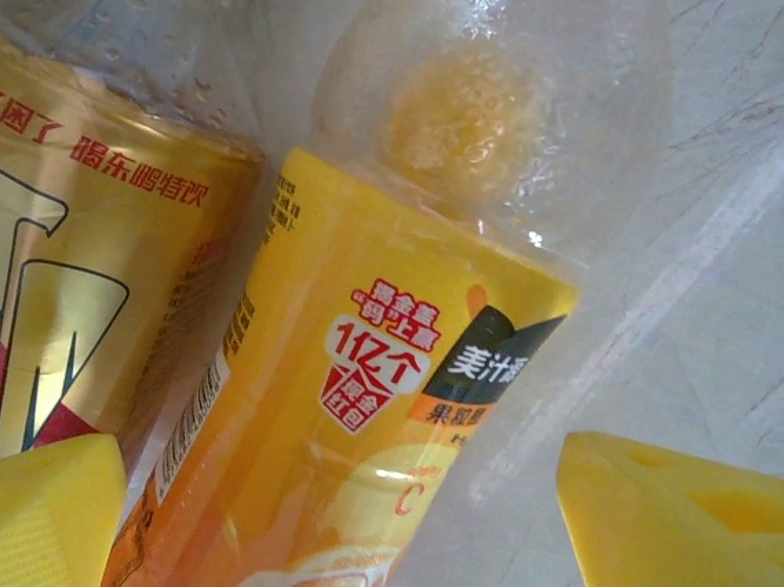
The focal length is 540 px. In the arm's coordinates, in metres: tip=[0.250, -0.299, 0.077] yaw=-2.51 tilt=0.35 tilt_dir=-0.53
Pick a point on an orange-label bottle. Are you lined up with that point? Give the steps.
Orange-label bottle: at (358, 382)
Going straight down, the gripper lands at: (339, 462)
Gap right in the picture ≈ 0.003 m
Gap up in the picture ≈ 0.016 m
Picture right, in the arm's axes = (cos(yaw), sin(yaw)) = (cos(-2.51), sin(-2.51)) = (-0.807, -0.590)
Picture up, in the arm's axes = (-sin(yaw), cos(yaw)) = (0.590, -0.807)
Move = gap right × picture right + gap up × picture up = 0.003 × (-0.807, -0.590) + 0.016 × (0.590, -0.807) = (0.007, -0.015) m
Goal = tip + move = (0.250, -0.299) + (0.007, -0.015) = (0.257, -0.314) m
Length of the move = √(0.007² + (-0.015)²) = 0.017 m
Lined up (within 0.02 m)? 0.017 < 0.02, so yes
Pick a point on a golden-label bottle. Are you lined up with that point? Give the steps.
Golden-label bottle: at (53, 296)
Going straight down, the gripper lands at: (339, 462)
Gap right in the picture ≈ -0.048 m
Gap up in the picture ≈ 0.029 m
Picture right, in the arm's axes = (cos(yaw), sin(yaw)) = (cos(-2.51), sin(-2.51)) = (-0.807, -0.590)
Picture up, in the arm's axes = (-sin(yaw), cos(yaw)) = (0.590, -0.807)
Move = gap right × picture right + gap up × picture up = -0.048 × (-0.807, -0.590) + 0.029 × (0.590, -0.807) = (0.056, 0.005) m
Goal = tip + move = (0.250, -0.299) + (0.056, 0.005) = (0.306, -0.294) m
Length of the move = √(0.056² + 0.005²) = 0.056 m
Lined up (within 0.02 m)? 0.056 ≥ 0.02, so no
